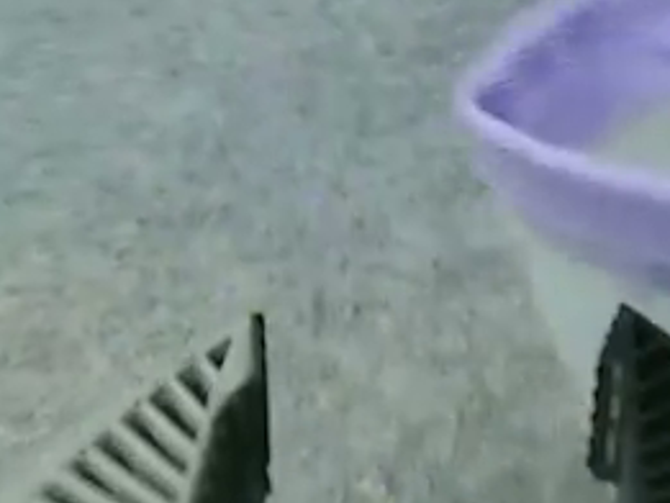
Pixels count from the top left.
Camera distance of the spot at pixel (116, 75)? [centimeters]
The camera is 44.8 centimeters from the spot at pixel (116, 75).
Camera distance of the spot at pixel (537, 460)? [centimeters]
The camera is 32.4 centimeters from the spot at pixel (537, 460).
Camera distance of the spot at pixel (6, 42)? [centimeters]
The camera is 46.9 centimeters from the spot at pixel (6, 42).
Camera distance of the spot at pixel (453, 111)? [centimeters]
The camera is 41.2 centimeters from the spot at pixel (453, 111).
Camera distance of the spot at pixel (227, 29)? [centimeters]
The camera is 45.8 centimeters from the spot at pixel (227, 29).
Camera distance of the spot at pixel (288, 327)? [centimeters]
The camera is 36.3 centimeters from the spot at pixel (288, 327).
